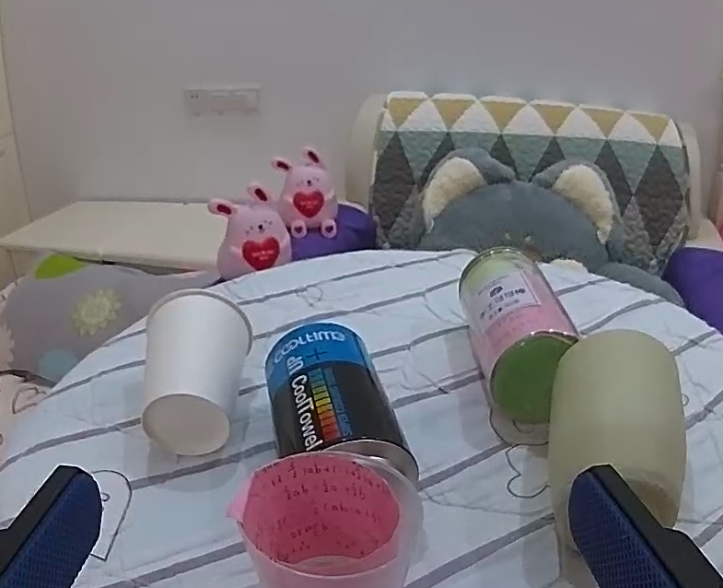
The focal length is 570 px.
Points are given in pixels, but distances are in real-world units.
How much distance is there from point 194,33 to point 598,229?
115.4 centimetres

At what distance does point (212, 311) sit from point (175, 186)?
142.1 centimetres

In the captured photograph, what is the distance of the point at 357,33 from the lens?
4.170 feet

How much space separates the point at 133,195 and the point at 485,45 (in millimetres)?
1178

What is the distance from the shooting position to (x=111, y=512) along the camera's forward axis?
267 millimetres

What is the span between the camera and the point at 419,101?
1206 mm

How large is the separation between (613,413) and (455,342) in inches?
7.48

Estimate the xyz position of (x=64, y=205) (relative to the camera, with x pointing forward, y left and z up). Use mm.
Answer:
(1839, 1069, 325)

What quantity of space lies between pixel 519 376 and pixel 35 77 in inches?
77.64

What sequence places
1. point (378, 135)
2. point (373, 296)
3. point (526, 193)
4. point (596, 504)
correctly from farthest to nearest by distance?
point (378, 135) > point (526, 193) > point (373, 296) > point (596, 504)

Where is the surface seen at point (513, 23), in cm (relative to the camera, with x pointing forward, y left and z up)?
(114.1, -34.6, 60.6)

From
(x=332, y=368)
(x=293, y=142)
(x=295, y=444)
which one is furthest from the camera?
(x=293, y=142)

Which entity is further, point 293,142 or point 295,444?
point 293,142

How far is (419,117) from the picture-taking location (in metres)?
1.170

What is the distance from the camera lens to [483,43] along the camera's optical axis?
3.887ft

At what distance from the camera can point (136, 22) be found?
143.7cm

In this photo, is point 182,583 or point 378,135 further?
point 378,135

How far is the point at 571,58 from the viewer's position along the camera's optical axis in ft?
3.712

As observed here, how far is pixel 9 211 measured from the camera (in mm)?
1823

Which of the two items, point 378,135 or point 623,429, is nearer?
point 623,429

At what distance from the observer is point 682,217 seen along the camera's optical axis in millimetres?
987

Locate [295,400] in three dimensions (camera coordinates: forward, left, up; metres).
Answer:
(0.280, 0.033, -0.053)

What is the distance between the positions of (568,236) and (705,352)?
579 mm
